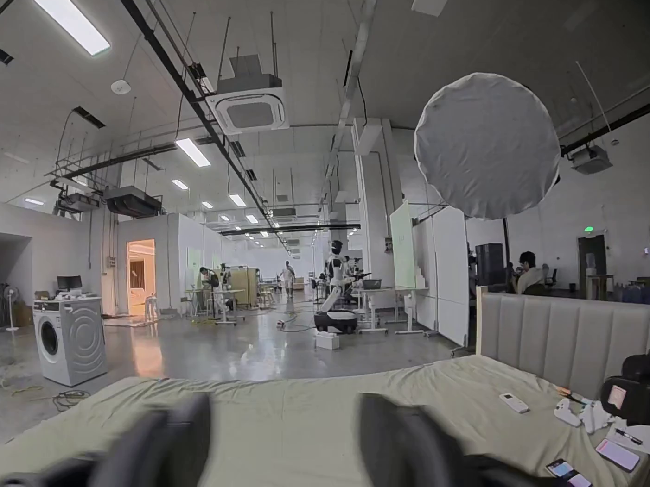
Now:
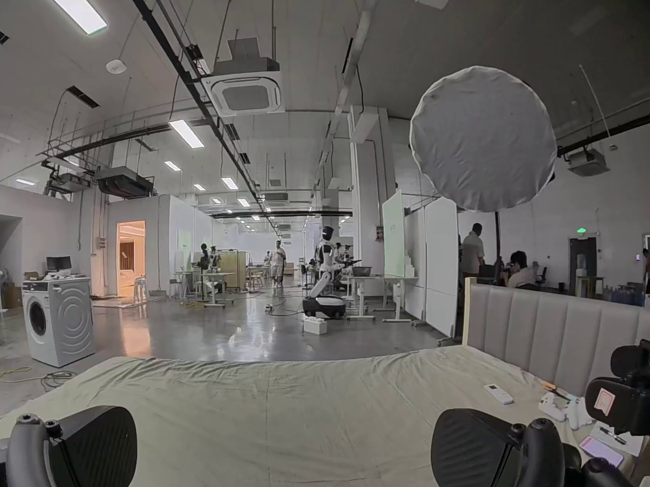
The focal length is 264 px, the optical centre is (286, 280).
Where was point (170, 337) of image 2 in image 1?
[182, 355]
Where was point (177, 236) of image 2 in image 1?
[186, 254]
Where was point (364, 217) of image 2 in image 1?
[372, 229]
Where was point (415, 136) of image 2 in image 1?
[420, 147]
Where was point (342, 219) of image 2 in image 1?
[351, 232]
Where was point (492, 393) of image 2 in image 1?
[507, 403]
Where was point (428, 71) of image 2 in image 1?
[428, 79]
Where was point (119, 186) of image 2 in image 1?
[128, 205]
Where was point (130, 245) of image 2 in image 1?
[140, 263]
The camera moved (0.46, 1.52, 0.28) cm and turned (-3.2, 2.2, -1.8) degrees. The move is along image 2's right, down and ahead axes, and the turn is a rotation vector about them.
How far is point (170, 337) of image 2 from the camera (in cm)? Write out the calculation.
In image 1: (182, 355)
Lens distortion: too large to triangulate
Estimated depth ~ 336.6 cm
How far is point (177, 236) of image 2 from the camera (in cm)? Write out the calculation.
In image 1: (186, 254)
Lens distortion: too large to triangulate
Estimated depth ~ 685.1 cm
